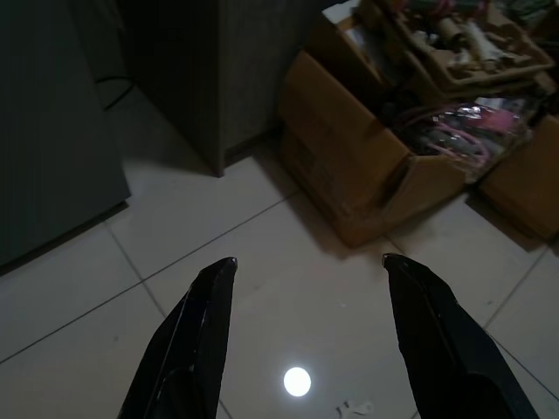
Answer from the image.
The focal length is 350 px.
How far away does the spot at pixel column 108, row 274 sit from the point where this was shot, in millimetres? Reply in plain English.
Close to 782 mm.
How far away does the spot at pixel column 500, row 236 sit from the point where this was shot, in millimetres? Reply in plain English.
Close to 1003 mm.
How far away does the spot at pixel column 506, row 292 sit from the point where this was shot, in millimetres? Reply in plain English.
Close to 892 mm.
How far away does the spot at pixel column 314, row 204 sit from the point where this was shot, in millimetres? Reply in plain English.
Close to 947 mm.
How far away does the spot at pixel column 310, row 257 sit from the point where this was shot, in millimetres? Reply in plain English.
Close to 870 mm.
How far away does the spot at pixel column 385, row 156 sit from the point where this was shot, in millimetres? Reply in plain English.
Close to 676 mm.
